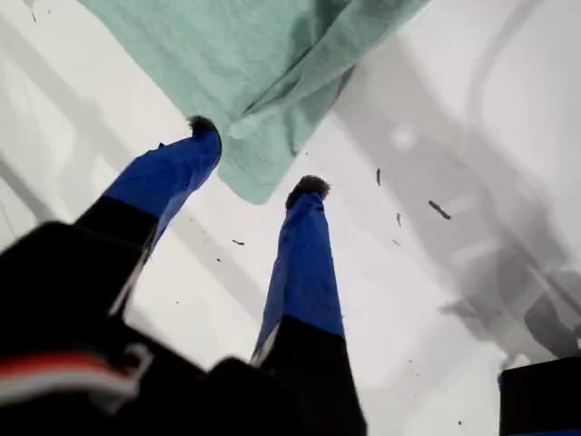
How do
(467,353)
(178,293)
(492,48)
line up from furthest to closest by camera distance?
(178,293)
(467,353)
(492,48)

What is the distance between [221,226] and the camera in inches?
13.26

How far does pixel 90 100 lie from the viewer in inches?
13.49

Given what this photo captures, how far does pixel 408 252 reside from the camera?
26.3 centimetres

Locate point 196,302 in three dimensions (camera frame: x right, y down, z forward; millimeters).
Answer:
(-81, 75, 396)

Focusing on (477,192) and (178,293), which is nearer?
(477,192)

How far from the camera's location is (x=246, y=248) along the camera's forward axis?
0.335 metres

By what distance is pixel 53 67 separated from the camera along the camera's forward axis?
34.3 centimetres

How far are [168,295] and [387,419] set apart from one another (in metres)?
0.215

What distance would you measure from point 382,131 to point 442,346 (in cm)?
14.3

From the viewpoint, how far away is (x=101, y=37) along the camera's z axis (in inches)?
12.05

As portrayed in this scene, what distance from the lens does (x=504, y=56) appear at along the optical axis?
0.194 m

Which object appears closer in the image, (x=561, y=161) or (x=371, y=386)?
(x=561, y=161)

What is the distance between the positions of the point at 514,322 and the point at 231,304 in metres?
0.214

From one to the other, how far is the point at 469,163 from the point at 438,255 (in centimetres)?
5.8

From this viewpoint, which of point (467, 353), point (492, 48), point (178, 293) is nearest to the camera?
point (492, 48)

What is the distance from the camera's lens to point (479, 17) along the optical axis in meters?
0.192

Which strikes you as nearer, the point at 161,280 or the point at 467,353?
the point at 467,353

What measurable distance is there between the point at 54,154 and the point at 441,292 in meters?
0.338

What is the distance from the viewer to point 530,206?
0.716 feet

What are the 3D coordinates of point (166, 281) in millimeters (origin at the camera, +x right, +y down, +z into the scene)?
(-109, 57, 403)

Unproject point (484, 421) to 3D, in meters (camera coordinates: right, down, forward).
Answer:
(0.129, 0.134, 0.294)

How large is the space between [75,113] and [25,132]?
0.255 ft
